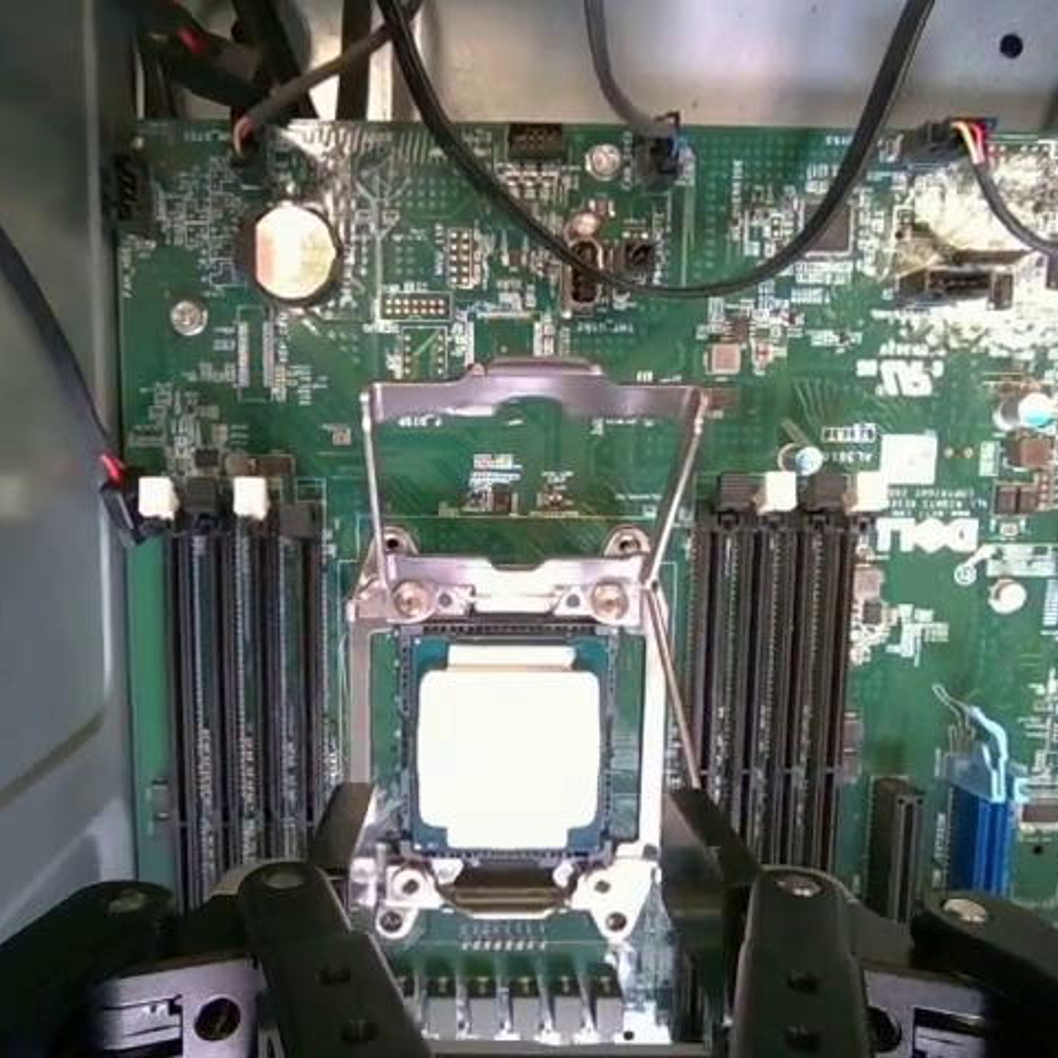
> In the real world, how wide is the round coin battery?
2.2 cm.
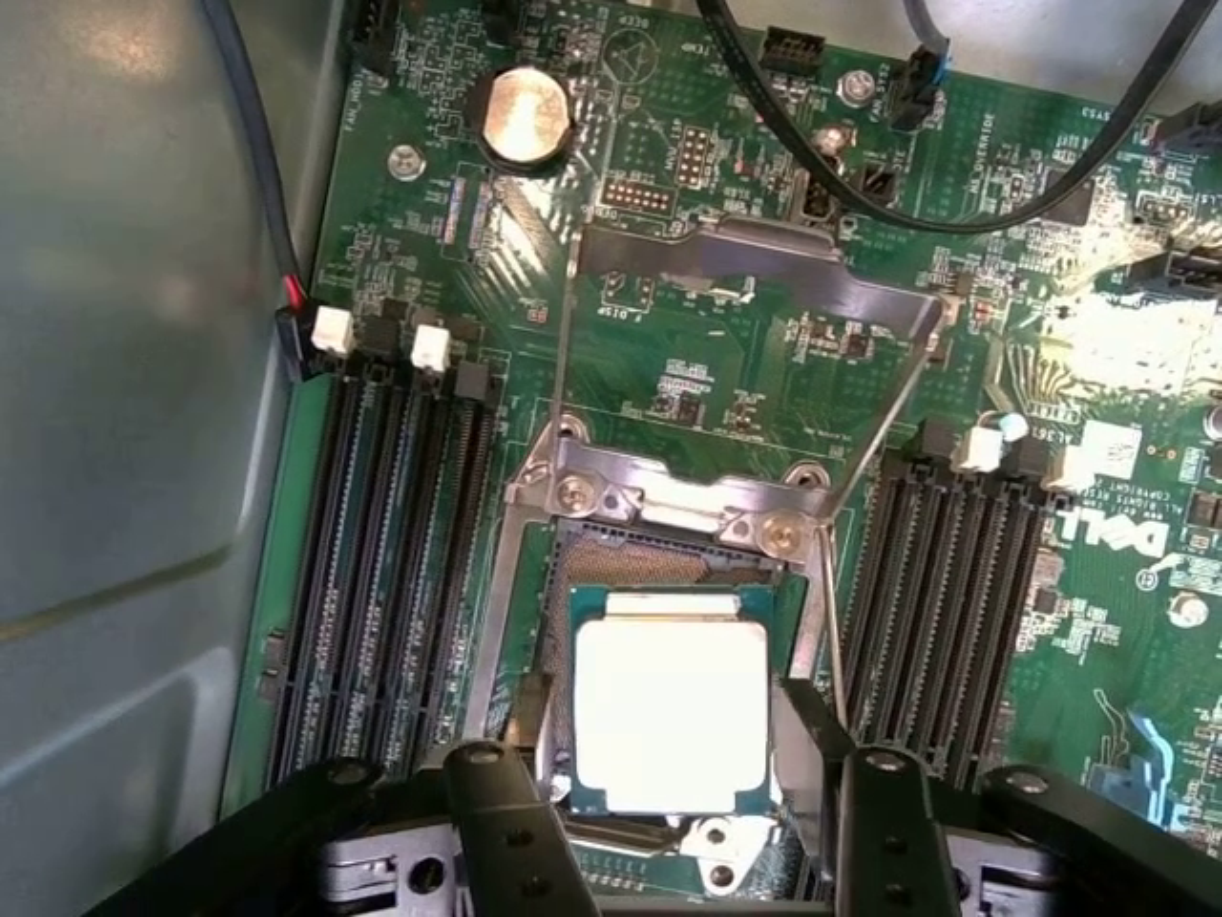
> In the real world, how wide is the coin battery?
2.2 cm.
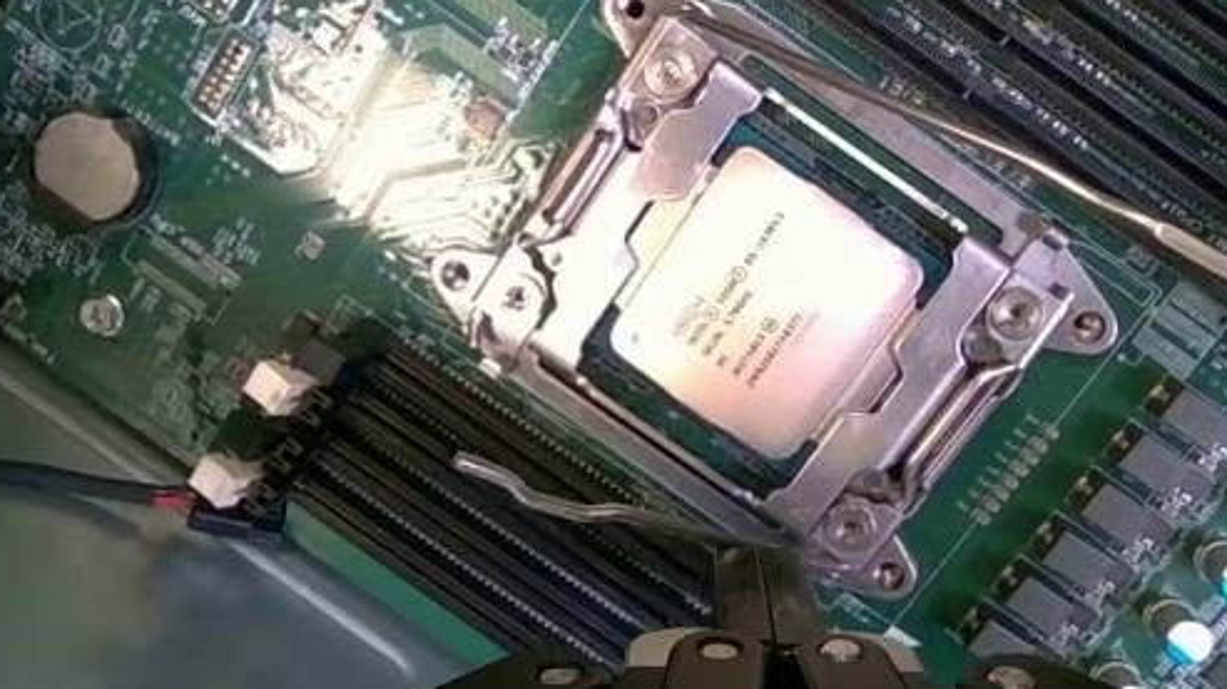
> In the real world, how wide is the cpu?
3.8 cm.
